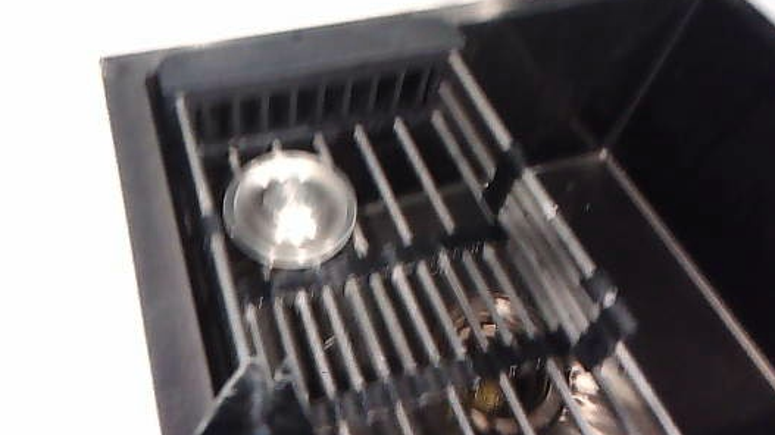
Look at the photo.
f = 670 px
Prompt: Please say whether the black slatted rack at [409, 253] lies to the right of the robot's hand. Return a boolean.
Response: true

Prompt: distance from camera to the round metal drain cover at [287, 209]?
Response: 42.9cm

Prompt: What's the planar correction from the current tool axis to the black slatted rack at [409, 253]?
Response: right 5.5cm and down 20.4cm

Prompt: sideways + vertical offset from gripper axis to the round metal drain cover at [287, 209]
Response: left 2.4cm and down 17.8cm

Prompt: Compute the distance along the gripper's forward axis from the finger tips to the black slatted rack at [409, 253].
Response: 27.2cm

